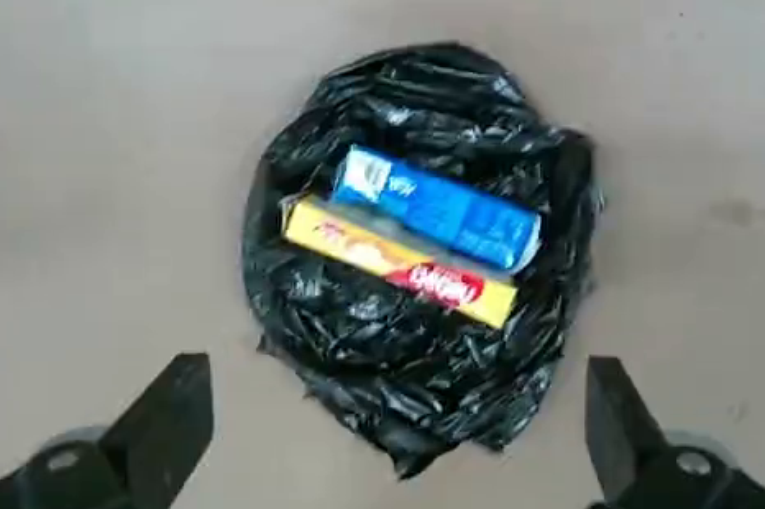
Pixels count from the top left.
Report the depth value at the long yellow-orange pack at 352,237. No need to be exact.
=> About 53 centimetres.
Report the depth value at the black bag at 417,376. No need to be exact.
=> About 62 centimetres.
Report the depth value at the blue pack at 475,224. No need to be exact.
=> About 56 centimetres.
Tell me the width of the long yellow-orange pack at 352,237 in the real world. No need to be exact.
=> Something like 4 centimetres.
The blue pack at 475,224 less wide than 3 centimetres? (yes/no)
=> no
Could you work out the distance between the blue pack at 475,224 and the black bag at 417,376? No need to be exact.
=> Close to 18 centimetres.
